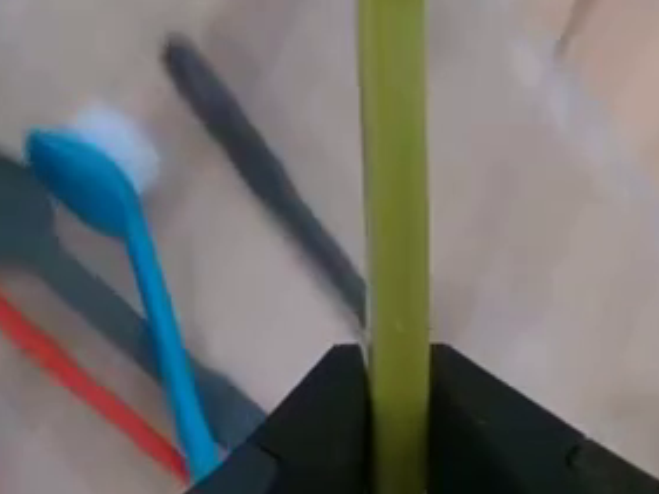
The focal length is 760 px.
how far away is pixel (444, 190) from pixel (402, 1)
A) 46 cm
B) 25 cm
B
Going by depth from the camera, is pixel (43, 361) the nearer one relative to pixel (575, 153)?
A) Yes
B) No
A
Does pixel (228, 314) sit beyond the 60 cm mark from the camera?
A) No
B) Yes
A
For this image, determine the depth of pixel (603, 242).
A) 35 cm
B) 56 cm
A
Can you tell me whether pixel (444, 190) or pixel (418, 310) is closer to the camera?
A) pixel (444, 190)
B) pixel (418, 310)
B
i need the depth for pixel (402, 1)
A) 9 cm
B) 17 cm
A
